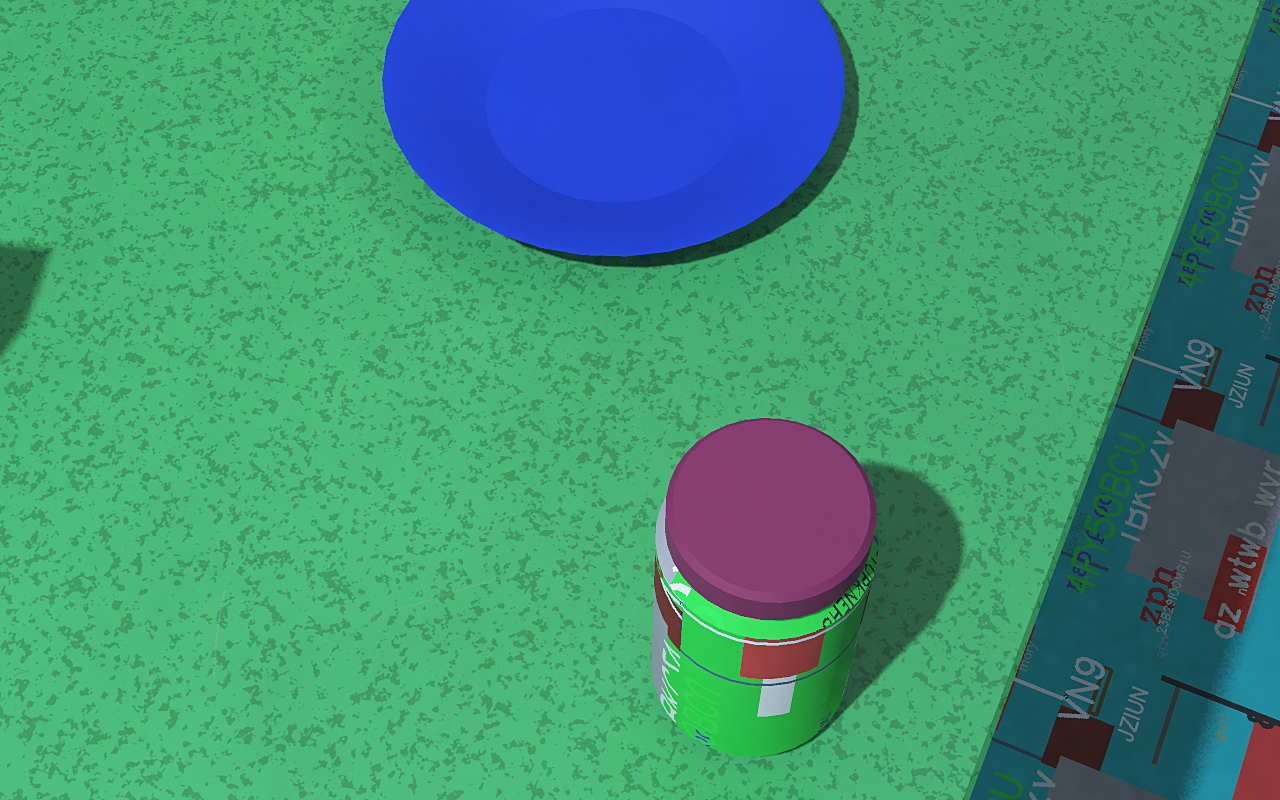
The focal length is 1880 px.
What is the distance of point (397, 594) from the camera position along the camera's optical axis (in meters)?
0.639

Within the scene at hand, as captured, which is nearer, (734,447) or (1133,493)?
(734,447)

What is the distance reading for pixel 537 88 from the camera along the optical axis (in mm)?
757

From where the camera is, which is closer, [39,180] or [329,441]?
[329,441]

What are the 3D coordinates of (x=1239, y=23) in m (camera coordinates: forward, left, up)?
(0.785, -0.250, 0.157)

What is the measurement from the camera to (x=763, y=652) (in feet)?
1.760

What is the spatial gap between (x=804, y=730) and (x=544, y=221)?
0.731 ft

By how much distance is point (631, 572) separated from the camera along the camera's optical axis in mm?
645

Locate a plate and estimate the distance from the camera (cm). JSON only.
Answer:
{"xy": [613, 114], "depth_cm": 75.0}

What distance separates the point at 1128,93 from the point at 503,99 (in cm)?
25.3

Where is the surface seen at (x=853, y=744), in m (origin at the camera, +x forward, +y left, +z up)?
(0.612, -0.070, -0.112)

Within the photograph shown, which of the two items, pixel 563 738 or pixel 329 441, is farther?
pixel 329 441

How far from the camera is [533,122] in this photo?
74.7 cm

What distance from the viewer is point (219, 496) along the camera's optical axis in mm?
659

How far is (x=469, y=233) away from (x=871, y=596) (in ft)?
0.693

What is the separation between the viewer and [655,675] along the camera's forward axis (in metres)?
0.607

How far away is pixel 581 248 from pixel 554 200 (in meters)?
0.039

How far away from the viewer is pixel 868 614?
2.090 ft
